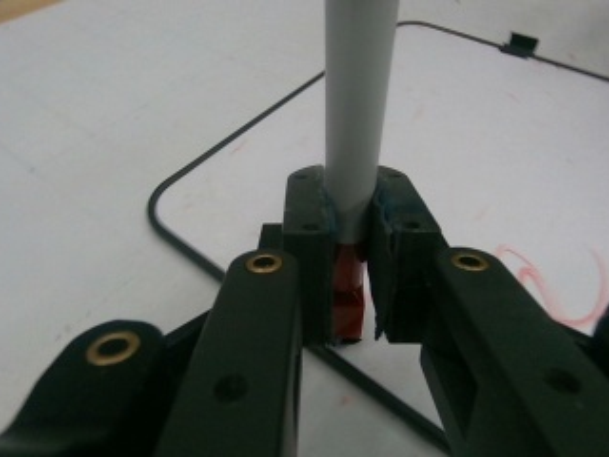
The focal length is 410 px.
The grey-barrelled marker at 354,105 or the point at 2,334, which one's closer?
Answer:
grey-barrelled marker at 354,105
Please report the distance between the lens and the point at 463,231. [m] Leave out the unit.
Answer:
0.149
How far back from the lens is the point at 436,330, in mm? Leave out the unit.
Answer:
78
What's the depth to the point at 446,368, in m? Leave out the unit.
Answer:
0.074
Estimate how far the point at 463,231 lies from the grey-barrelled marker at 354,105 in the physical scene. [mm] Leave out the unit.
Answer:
87
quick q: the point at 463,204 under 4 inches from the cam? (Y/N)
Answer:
N
